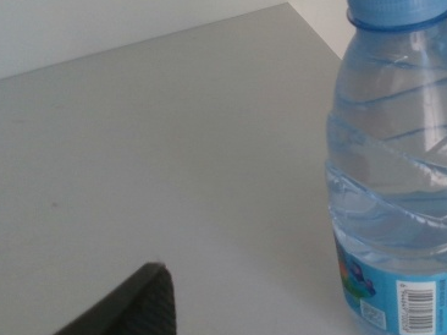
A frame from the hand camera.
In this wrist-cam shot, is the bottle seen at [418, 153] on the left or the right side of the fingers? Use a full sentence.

In this image, the bottle seen at [418, 153] sits on the gripper's right.

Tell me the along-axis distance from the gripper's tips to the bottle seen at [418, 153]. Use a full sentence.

Only counting the approach direction, the bottle seen at [418, 153] is forward of the fingertip plane by 6.4cm.

